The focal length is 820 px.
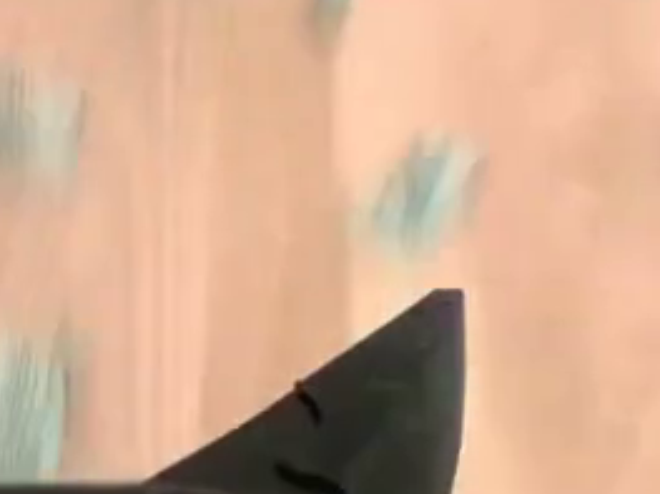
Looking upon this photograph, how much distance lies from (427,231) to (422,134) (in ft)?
0.165

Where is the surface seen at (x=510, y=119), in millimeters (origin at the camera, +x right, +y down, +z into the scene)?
(79, -56, 346)

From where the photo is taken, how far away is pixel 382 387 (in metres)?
0.077

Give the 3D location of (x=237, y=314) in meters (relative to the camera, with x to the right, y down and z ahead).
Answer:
(-0.026, 0.020, 0.266)

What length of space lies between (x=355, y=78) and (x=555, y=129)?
90 millimetres

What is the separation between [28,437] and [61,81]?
13.1 cm

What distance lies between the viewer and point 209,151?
0.993 ft

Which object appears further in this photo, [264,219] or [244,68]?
[244,68]

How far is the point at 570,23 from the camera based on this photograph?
400 millimetres

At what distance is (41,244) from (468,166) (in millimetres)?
151

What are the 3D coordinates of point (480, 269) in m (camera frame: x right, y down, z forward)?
(0.055, 0.008, 0.294)

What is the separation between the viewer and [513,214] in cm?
31.3

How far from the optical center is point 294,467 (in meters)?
0.064

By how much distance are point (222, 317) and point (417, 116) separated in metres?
0.123

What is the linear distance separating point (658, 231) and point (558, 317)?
0.238 ft

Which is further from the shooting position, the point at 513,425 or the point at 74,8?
the point at 74,8

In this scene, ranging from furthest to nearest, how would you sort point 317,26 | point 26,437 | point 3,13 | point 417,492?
1. point 317,26
2. point 3,13
3. point 26,437
4. point 417,492

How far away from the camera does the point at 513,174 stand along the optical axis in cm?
32.6

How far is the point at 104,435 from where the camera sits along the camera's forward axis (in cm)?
23.8

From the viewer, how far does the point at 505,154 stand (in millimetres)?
332

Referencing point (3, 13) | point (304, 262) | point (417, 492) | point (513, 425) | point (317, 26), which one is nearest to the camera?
point (417, 492)

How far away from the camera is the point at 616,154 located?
0.347 meters

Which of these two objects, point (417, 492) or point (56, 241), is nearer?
point (417, 492)
